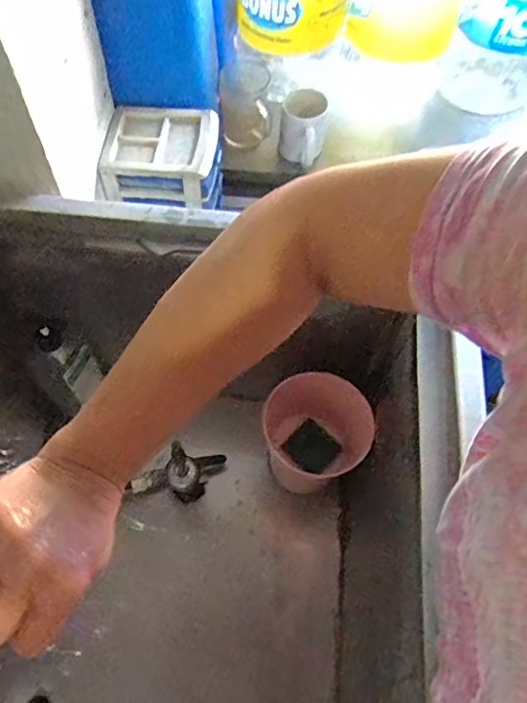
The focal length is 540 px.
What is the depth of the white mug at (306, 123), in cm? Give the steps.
Opposite edges: (310, 88), (302, 167)
True size ≈ 14.2 cm
Size in pixels = √((310 - 302)² + (167 - 88)²) = 79 px
Distance = focal length × true size / size in pixels = 540 × 14.2 / 79 = 97.1 cm
